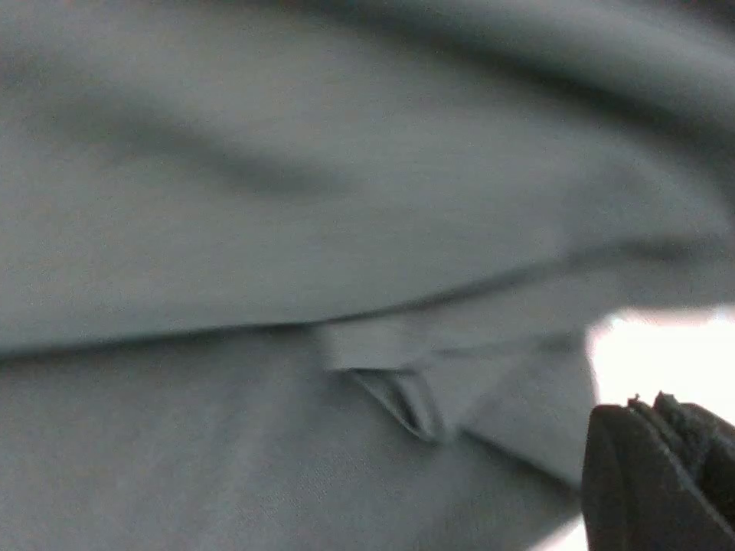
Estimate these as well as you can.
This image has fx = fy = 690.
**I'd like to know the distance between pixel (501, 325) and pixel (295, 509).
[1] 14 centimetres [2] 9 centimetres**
2

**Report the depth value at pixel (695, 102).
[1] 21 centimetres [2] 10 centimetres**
1

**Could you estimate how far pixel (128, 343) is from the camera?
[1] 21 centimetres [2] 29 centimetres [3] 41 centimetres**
1

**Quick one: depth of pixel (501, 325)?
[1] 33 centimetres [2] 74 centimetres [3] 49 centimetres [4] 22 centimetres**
4

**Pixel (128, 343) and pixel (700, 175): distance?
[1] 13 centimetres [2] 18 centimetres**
2

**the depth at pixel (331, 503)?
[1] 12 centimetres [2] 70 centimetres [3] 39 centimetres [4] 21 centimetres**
4

